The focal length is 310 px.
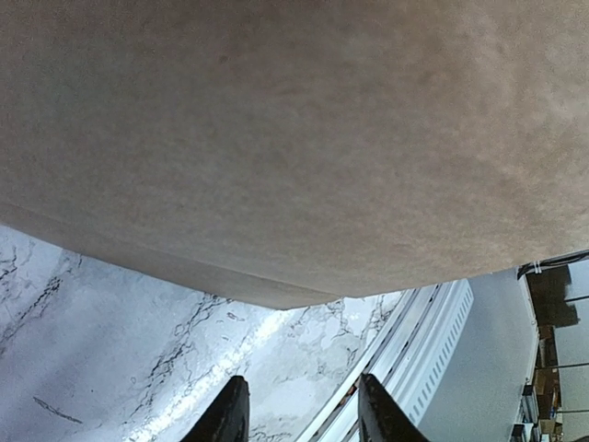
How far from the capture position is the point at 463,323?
1.219 ft

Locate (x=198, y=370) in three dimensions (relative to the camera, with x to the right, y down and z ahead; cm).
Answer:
(-6.0, 8.5, 16.4)

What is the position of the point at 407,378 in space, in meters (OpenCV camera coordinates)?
(0.108, 0.151, 0.275)

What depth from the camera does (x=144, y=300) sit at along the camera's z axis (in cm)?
15.7

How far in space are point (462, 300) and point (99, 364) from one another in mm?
417

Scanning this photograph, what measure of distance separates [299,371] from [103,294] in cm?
13.9

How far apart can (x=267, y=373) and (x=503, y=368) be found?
50.8 cm

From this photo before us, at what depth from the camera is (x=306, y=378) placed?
20.6 centimetres

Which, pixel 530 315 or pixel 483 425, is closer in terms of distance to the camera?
pixel 483 425

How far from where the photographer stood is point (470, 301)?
39.9 cm

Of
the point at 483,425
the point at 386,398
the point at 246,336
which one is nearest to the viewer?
the point at 386,398

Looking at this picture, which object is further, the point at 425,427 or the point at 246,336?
the point at 425,427

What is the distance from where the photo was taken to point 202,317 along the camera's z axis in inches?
6.90

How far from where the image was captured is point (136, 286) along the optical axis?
15.6cm

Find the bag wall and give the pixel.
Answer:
(294,138)

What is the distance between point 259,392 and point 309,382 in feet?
0.14

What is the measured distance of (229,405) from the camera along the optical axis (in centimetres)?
7.3

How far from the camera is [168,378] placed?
0.15 meters
